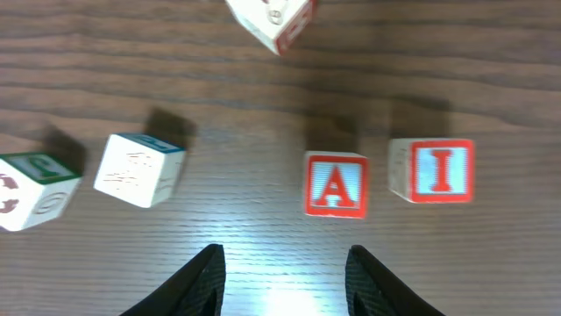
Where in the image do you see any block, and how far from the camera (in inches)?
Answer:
(335, 185), 5.3 inches
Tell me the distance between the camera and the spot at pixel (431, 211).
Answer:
6.4 inches.
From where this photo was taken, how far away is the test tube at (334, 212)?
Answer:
No test tube in view.
